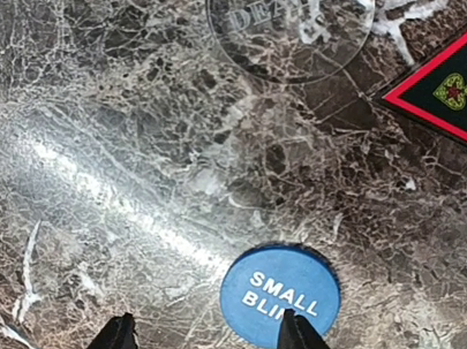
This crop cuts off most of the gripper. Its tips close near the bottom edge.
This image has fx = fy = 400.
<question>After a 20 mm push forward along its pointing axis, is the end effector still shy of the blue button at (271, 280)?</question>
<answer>yes</answer>
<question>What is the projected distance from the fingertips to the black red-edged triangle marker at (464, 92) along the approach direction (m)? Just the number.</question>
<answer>0.047</answer>
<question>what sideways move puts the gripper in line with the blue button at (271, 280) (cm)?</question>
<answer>right by 2.5</answer>
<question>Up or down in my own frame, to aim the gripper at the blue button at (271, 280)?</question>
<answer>down</answer>
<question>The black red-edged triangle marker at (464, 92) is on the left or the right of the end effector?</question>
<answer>right</answer>
